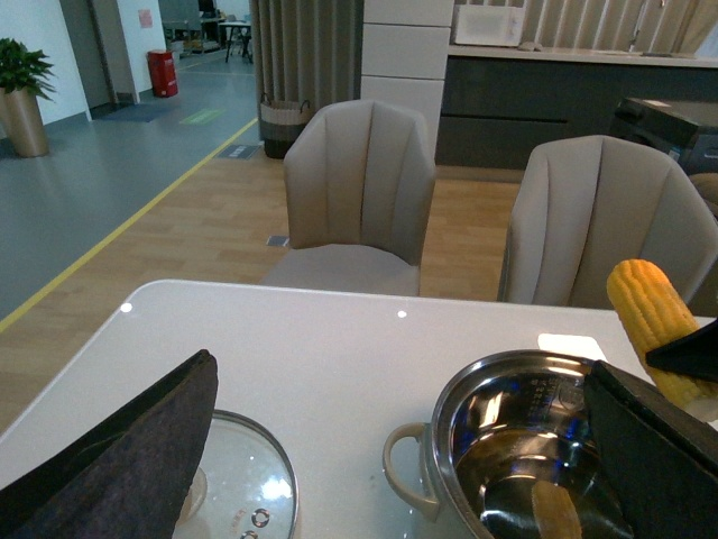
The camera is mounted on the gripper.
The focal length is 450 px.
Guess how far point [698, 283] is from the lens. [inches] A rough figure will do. 41 inches
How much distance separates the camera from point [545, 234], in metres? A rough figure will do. 1.12 metres
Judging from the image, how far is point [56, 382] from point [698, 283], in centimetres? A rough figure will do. 129 centimetres
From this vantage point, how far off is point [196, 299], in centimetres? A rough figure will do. 76 centimetres
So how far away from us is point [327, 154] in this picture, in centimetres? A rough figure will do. 145 centimetres
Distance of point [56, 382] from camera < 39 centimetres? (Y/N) N
